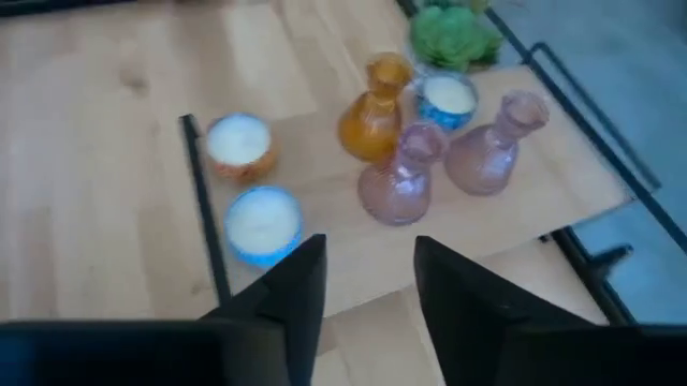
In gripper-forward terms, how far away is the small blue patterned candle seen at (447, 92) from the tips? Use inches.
Roughly 10 in ahead of the tips.
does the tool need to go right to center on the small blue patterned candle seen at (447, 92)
Yep
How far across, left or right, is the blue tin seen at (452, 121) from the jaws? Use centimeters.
Best guess: 10 cm right.
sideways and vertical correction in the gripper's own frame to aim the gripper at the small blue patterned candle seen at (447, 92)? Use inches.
Shift 4 in right and 1 in up.
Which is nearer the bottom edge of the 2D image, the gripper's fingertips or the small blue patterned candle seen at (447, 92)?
The gripper's fingertips are closer to the bottom edge than the small blue patterned candle seen at (447, 92).
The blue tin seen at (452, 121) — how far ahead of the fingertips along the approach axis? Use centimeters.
25 cm or so.
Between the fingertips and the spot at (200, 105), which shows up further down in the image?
In the image, the fingertips appear further down.
